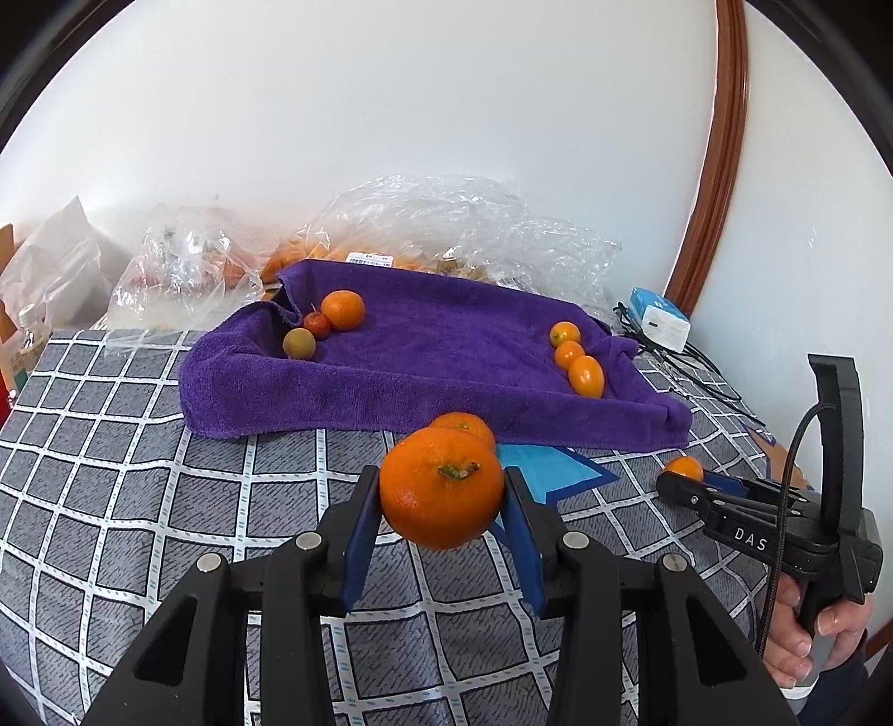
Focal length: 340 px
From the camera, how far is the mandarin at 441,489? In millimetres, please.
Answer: 94 millimetres
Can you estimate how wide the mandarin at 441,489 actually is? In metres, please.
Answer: 0.038 metres
